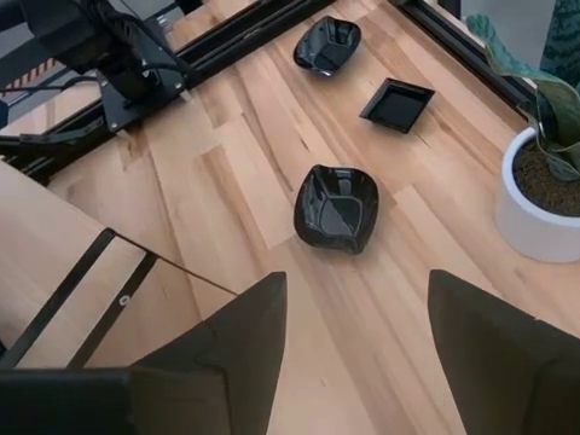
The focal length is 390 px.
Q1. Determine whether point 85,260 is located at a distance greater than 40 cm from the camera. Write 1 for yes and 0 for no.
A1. 0

